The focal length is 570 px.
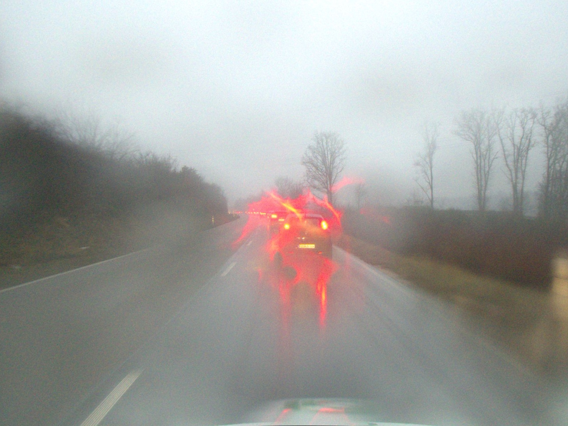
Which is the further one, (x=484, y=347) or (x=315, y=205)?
(x=315, y=205)

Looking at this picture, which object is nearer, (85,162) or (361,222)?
(85,162)

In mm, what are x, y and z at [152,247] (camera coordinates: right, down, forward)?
(-5411, 1359, 23777)

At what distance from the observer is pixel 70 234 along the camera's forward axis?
24.3 metres

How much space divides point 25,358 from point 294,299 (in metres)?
11.1

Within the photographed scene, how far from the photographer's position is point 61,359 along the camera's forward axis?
599 cm

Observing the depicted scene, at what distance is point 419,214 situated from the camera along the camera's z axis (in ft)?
115

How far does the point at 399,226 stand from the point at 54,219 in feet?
65.9

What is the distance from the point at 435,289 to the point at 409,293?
95 centimetres

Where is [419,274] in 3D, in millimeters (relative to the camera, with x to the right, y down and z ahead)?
(3318, 1454, 13995)

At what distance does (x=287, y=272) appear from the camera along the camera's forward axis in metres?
16.7

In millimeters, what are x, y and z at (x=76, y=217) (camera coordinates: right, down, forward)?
(-9649, 214, 27027)

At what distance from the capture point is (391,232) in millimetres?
36492

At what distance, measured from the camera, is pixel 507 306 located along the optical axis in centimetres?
924

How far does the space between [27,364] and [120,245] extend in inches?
740

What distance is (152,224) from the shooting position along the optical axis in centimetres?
3980

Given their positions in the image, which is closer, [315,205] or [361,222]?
[315,205]

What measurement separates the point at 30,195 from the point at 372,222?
26851mm

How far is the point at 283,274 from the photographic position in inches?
654

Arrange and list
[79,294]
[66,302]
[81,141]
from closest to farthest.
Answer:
1. [66,302]
2. [79,294]
3. [81,141]

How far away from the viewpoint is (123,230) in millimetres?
30640

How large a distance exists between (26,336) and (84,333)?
2.17 feet

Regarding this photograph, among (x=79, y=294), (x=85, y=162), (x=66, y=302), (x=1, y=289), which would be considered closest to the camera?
(x=66, y=302)
